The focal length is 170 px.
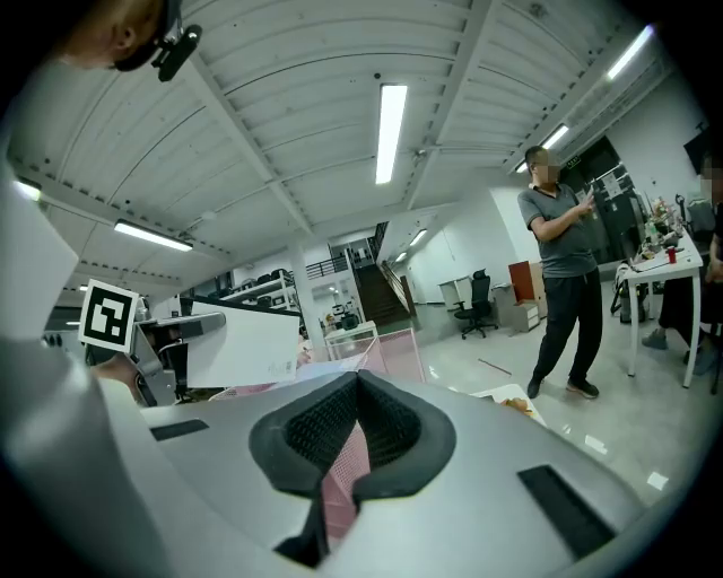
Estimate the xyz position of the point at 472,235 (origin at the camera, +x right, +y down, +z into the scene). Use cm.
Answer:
(229.6, -103.6, 302.8)

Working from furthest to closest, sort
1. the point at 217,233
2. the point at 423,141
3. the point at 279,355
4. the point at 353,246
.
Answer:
the point at 353,246, the point at 217,233, the point at 423,141, the point at 279,355

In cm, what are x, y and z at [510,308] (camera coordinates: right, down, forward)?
(246.3, 37.2, 225.6)

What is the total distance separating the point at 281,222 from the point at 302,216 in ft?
1.555

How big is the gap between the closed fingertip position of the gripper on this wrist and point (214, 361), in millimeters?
224

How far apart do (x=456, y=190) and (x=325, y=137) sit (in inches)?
114.88

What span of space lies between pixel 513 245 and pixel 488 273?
814 millimetres

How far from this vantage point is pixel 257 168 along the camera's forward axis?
1.344m

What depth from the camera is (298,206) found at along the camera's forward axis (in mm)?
2483

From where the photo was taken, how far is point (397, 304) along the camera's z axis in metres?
4.635

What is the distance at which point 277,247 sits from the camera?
313.4cm

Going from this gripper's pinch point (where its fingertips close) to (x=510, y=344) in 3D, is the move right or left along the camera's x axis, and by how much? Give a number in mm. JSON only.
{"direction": "right", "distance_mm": 2054}

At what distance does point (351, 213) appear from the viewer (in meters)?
3.178

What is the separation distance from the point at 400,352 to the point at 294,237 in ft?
10.771

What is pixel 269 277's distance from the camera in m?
2.766

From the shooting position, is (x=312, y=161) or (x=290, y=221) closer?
(x=312, y=161)

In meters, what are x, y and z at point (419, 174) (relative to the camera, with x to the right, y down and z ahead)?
(0.894, -1.678, 2.211)

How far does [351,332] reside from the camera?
2.506 metres

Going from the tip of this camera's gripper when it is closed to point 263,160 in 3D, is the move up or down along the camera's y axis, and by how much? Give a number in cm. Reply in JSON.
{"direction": "up", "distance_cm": 132.7}

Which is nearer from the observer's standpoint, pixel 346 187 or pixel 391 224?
pixel 346 187

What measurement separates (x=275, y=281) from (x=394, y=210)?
2.562 metres

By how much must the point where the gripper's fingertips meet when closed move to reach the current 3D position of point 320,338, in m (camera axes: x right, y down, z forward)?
(-0.716, 0.894, 2.874)

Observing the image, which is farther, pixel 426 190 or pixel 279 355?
pixel 426 190

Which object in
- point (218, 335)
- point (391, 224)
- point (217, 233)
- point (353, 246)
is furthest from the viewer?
point (353, 246)

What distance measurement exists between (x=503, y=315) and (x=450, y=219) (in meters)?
2.422

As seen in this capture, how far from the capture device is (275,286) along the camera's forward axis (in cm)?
274.5

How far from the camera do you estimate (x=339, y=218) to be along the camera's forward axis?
3.181 meters
